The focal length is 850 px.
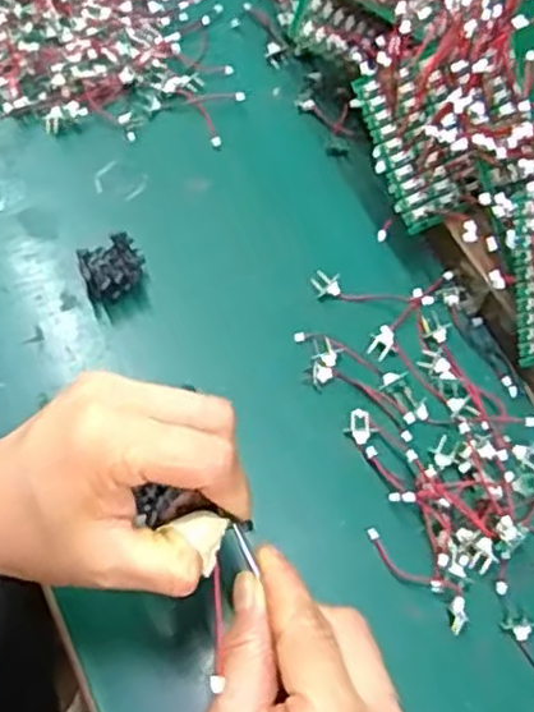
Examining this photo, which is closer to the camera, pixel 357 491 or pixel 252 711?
pixel 252 711

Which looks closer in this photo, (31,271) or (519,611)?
(519,611)

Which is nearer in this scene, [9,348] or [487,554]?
[487,554]

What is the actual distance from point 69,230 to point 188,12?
7.17 inches

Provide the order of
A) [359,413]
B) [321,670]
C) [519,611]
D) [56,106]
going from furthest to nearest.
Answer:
[56,106], [359,413], [519,611], [321,670]

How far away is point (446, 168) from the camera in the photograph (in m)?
0.45

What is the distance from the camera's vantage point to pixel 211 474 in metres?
0.28

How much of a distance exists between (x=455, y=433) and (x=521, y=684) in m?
0.12

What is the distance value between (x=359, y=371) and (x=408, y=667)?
0.474 ft

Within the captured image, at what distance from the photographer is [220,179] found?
1.635ft

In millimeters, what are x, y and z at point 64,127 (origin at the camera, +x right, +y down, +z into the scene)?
(-122, -137, 509)

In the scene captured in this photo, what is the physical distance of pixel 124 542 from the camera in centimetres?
28.6

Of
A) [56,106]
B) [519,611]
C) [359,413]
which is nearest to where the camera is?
[519,611]

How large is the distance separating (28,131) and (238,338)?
18.7 cm

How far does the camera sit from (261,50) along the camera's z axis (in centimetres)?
55.0

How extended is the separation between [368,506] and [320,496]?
0.078 feet

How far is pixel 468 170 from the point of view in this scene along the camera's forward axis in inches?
17.45

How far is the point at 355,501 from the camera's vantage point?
407 millimetres

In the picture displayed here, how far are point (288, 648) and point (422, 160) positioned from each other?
26.5cm

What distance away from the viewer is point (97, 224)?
0.48m

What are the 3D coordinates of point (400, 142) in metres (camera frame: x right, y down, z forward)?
(0.067, -0.109, 0.440)

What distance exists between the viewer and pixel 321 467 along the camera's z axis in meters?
0.42

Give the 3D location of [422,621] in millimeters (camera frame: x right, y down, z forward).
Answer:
(69, 119, 384)
